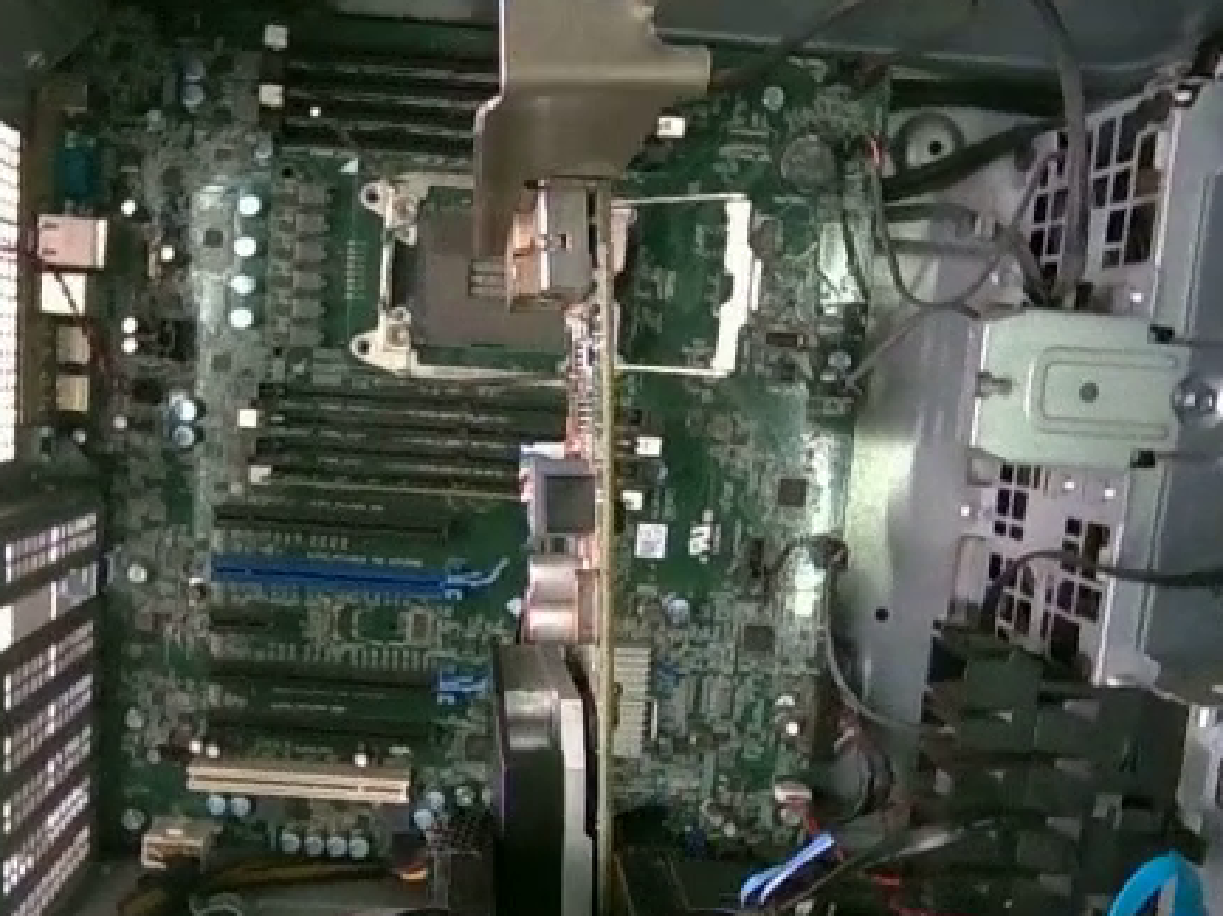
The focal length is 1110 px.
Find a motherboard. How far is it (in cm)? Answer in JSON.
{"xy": [314, 404], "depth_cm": 42.3}
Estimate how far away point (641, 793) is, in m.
0.448
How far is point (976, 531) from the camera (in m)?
0.448
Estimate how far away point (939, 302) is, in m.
0.404
